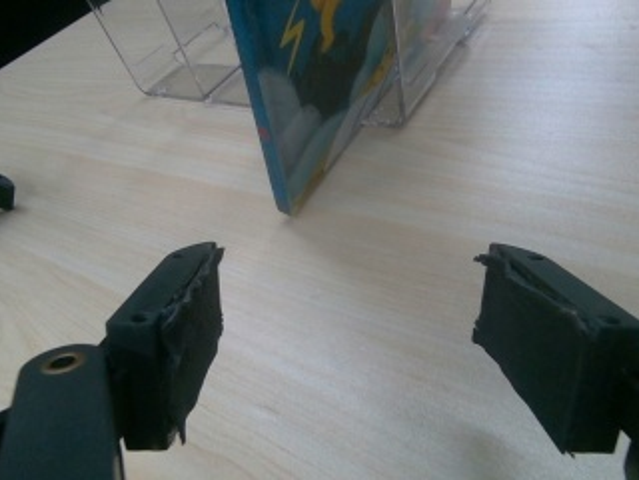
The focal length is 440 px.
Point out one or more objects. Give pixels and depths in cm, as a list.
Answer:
- blue book [314, 103]: 19.5 cm

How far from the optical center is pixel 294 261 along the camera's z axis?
0.662 feet

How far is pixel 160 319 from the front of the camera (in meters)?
0.068

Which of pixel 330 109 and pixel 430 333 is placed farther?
pixel 330 109

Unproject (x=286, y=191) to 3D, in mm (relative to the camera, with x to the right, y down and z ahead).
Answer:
(-15, -23, 201)

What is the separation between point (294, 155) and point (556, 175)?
119 millimetres

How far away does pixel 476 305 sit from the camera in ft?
0.544

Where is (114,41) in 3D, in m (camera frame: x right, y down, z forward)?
(-0.157, -0.152, 0.327)

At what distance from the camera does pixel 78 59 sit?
467mm

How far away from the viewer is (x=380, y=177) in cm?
22.6

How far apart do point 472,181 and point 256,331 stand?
122 millimetres

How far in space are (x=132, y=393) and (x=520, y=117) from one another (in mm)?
228

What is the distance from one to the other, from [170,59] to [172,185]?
0.156 metres

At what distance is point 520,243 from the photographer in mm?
179

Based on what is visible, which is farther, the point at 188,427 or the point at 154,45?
the point at 154,45

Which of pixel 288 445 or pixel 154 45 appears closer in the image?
pixel 288 445

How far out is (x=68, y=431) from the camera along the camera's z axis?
0.051 metres

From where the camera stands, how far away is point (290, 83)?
17.4 cm
